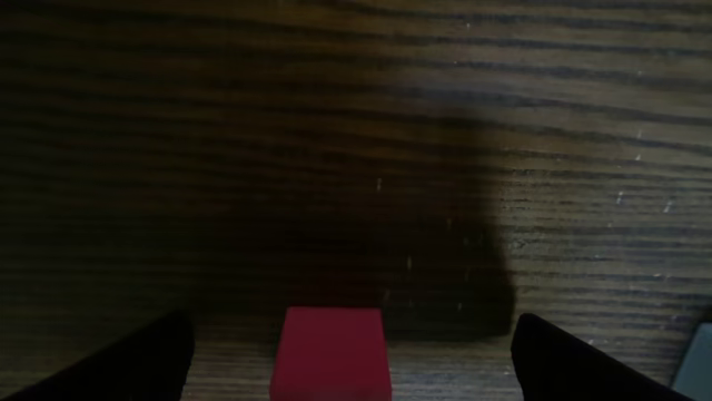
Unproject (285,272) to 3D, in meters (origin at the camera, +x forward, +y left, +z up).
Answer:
(0.096, 0.017, -0.019)

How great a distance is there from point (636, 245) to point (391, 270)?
6.5cm

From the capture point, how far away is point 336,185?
0.088 metres

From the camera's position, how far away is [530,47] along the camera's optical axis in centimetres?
7.8

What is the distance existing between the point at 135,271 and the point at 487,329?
98 mm

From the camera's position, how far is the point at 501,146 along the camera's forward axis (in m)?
0.084

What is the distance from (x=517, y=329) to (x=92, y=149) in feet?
0.375

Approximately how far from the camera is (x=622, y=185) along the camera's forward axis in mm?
89

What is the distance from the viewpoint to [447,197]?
89 millimetres

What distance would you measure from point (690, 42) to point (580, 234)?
4.8cm

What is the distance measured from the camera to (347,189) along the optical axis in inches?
3.47

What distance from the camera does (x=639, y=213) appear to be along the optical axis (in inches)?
3.61

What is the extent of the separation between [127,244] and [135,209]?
0.034 ft

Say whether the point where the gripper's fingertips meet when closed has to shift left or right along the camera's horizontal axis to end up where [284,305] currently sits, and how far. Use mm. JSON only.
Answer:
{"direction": "left", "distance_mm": 18}

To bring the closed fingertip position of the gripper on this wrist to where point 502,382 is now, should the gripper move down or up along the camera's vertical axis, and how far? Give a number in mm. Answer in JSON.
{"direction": "down", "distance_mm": 19}

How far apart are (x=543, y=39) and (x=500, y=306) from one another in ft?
0.222

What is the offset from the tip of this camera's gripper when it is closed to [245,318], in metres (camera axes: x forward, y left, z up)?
(0.004, 0.029, 0.003)

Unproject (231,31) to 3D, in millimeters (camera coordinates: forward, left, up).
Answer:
(77, 25, 36)

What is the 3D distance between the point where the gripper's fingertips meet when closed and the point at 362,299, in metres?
0.010

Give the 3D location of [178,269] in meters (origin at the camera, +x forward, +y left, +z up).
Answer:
(0.095, 0.045, -0.018)

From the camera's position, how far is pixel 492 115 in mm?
82

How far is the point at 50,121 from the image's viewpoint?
3.26 inches
